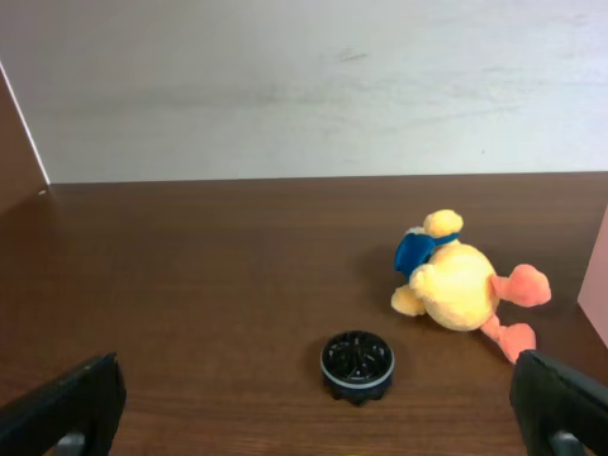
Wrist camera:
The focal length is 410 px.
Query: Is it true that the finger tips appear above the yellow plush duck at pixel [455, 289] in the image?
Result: No.
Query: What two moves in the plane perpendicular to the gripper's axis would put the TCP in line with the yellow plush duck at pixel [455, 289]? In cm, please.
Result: Right: 10.0 cm, down: 10.2 cm.
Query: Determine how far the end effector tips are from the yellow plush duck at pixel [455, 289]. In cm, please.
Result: 23.3 cm.
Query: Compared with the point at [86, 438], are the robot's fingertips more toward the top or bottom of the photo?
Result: Top.
